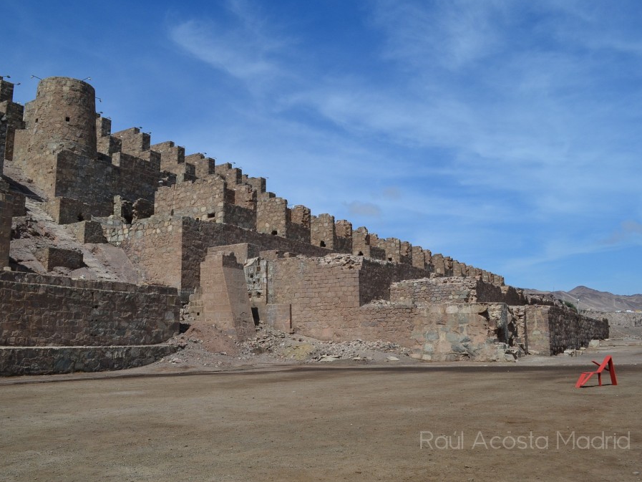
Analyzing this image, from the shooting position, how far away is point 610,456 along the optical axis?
427 centimetres

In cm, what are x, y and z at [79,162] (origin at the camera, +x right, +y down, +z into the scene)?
(-986, -319, 2418)

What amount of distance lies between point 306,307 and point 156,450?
46.7 ft

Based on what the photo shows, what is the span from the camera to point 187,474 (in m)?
4.08

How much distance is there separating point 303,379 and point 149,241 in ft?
40.1

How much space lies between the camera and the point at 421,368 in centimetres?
1268

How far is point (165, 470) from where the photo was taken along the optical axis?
418cm

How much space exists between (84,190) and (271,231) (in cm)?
790

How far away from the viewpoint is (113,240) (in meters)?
21.8

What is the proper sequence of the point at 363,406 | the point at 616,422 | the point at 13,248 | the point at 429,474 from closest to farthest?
the point at 429,474
the point at 616,422
the point at 363,406
the point at 13,248

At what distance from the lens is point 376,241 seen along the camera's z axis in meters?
34.7

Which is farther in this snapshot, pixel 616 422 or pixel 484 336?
pixel 484 336

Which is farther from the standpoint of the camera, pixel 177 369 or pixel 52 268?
pixel 52 268

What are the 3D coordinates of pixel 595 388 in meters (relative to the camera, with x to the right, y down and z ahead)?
(3.62, 1.95, 7.89)

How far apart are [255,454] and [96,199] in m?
22.1

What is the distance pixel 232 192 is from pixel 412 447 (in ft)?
64.4

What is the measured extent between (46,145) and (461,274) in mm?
29614

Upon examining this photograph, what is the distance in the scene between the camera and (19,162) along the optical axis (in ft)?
83.7

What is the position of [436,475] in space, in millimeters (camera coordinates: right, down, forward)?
(753, 1530, 3891)

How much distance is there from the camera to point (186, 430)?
5645 millimetres

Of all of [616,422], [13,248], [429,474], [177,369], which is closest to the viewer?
[429,474]

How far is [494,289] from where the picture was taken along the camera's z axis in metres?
24.8
